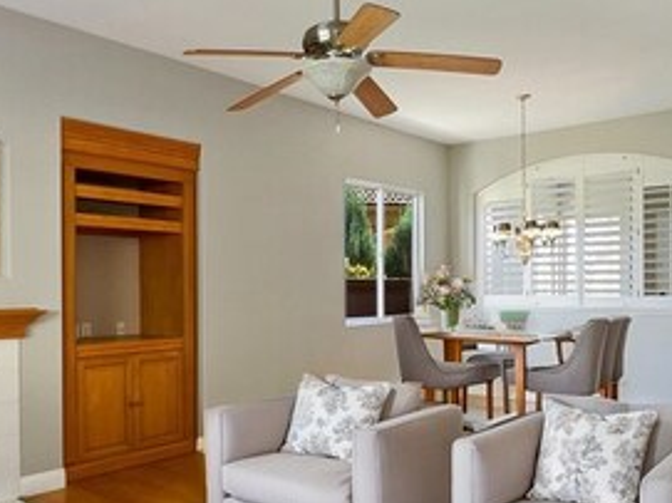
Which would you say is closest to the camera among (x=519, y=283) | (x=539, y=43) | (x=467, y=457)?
(x=467, y=457)

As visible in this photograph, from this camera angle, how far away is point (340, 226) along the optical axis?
703 centimetres

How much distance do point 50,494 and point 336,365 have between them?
3.21 m

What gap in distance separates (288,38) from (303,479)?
3.04 m

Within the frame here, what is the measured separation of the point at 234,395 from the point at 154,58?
269 cm

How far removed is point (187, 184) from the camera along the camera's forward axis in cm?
544

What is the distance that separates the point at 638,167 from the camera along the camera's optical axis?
7605mm

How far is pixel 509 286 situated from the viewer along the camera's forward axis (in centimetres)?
851

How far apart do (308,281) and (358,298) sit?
1006 mm

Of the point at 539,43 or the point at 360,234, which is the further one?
the point at 360,234

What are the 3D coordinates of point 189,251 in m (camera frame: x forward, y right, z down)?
(5.40, -1.16, 0.02)

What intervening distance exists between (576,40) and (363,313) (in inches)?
133

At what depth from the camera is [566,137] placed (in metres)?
8.05

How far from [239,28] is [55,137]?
4.56 feet

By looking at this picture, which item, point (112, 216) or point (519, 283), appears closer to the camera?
point (112, 216)

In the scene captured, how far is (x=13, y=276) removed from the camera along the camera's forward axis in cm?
423

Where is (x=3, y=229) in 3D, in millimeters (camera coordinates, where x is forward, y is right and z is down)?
(4205, -2071, -129)

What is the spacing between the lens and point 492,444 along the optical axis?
9.10 feet

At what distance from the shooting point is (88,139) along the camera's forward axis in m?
4.73

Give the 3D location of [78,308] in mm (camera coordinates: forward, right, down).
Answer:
(5251, -2009, 452)

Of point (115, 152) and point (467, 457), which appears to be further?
point (115, 152)

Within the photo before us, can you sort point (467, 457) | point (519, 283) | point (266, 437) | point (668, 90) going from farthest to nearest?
1. point (519, 283)
2. point (668, 90)
3. point (266, 437)
4. point (467, 457)

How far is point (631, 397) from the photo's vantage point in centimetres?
756
